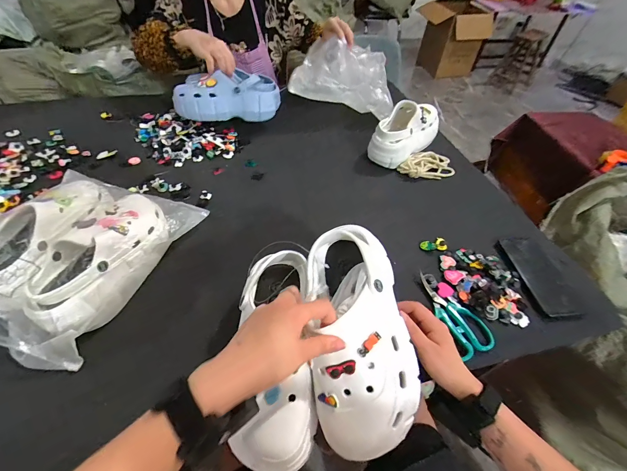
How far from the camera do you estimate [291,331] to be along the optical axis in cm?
28.6

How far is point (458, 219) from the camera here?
0.68m

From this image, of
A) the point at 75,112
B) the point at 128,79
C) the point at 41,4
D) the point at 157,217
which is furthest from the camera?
the point at 41,4

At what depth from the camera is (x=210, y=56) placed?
2.507 feet

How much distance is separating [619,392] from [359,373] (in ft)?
2.41

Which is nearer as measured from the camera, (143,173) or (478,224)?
(478,224)

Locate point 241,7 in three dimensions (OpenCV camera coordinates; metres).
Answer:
(-0.236, -0.744, 0.985)

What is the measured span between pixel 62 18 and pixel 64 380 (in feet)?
8.14

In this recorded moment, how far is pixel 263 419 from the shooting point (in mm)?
324

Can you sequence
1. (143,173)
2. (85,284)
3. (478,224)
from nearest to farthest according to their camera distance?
1. (85,284)
2. (478,224)
3. (143,173)

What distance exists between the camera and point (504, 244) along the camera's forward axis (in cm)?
57.8

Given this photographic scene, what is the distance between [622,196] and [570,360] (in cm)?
43.8

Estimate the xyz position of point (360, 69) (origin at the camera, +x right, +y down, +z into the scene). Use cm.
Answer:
(14.0, -49.7, 90.2)

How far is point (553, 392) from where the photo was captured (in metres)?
0.82

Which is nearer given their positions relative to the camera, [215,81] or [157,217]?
[157,217]

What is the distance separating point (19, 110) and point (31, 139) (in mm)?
250

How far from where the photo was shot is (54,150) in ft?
2.45

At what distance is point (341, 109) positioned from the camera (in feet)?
2.81

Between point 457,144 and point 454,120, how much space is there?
1.110 ft

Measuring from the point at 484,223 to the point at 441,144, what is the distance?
28.1 cm

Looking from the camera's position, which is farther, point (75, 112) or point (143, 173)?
point (75, 112)

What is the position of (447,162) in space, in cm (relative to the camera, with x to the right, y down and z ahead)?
(33.4, -18.2, 74.9)

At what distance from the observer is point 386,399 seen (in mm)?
322
